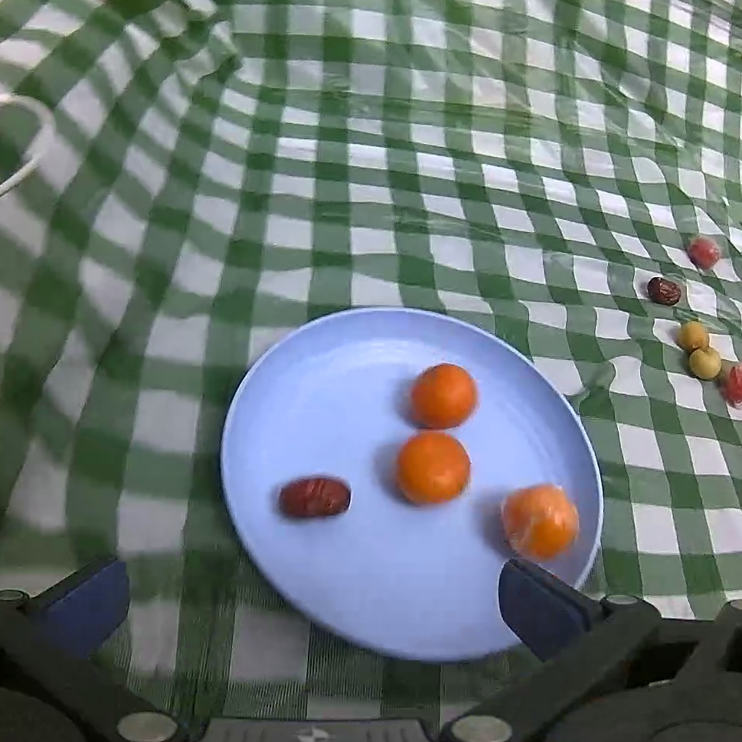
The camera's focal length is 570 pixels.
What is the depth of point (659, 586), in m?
0.274
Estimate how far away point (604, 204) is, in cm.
47.4
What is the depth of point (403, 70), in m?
0.476
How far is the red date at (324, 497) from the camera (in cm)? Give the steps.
True size ~ 3.5 cm
Edge pixels: (278, 500), (351, 496)
Size in pixels = sqrt((351 - 278)**2 + (500 - 496)**2) = 73 px
Depth = focal length * true size / size in pixels = 570 * 3.5 / 73 = 27.3 cm
